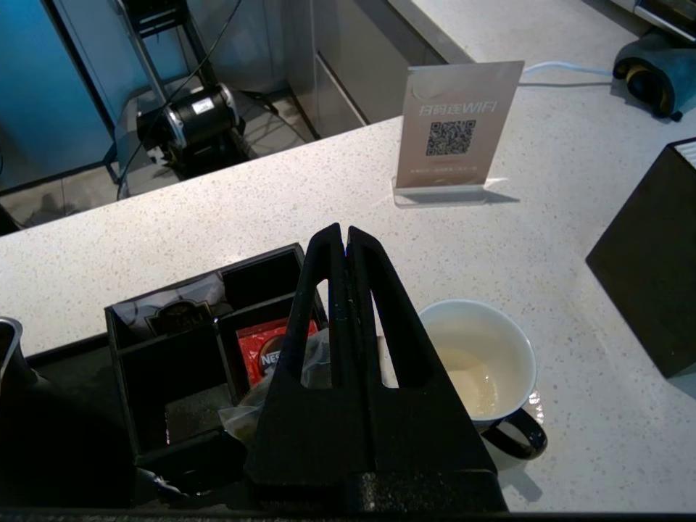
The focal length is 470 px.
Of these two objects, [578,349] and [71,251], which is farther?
[71,251]

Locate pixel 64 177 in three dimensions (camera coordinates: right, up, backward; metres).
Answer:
(-1.085, 0.321, -1.712)

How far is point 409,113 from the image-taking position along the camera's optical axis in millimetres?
462

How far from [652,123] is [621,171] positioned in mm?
99

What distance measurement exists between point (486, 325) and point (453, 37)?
0.526 meters

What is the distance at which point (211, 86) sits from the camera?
128.5 cm

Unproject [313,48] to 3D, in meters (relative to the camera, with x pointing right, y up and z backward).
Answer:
(-0.107, 0.654, -1.451)

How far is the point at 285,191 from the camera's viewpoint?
0.555m

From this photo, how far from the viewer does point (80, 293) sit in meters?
0.475

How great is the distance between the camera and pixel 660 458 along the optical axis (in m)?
0.390

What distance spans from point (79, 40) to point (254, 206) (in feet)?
4.012

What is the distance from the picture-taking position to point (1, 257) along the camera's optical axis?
0.499 metres

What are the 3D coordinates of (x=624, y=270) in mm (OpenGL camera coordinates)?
(246, -8, -444)

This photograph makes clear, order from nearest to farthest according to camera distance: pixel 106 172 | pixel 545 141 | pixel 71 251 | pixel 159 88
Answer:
pixel 71 251 < pixel 545 141 < pixel 159 88 < pixel 106 172

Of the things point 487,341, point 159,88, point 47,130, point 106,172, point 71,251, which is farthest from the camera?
point 106,172

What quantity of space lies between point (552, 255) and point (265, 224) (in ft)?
0.993

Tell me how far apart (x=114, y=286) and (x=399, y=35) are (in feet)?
2.293

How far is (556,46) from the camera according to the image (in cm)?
70.1

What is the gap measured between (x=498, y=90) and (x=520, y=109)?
0.200 meters

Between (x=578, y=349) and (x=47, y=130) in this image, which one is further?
(x=47, y=130)

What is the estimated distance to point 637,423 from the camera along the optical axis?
1.332 ft

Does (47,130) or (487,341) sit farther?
(47,130)

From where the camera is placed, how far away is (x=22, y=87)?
1.357m
